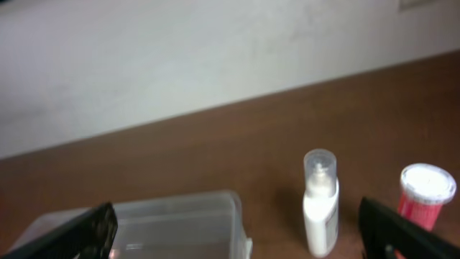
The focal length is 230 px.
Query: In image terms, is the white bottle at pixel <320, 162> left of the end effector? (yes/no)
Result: no
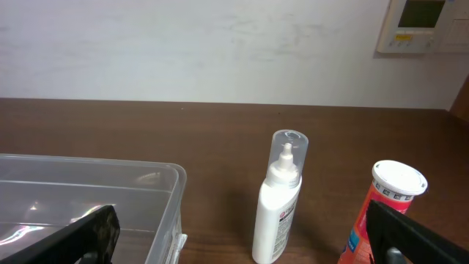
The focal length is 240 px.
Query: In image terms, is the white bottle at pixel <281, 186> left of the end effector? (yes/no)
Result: no
